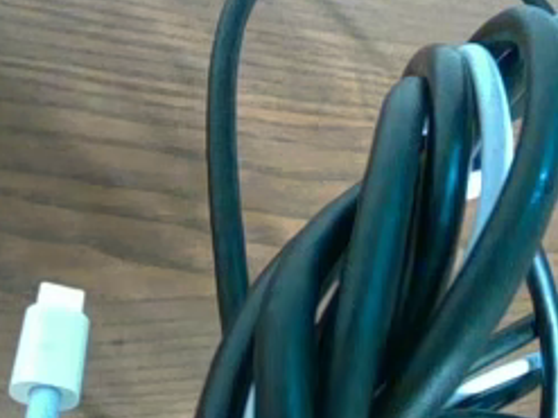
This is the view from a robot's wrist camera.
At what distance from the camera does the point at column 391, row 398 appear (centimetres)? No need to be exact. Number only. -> 8
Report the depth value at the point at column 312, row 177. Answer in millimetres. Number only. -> 329
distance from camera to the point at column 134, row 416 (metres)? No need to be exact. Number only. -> 0.26
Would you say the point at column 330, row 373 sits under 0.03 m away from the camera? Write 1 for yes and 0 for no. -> 0
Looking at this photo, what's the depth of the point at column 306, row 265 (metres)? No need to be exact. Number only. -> 0.09
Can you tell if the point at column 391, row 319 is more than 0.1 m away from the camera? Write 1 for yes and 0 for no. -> 0
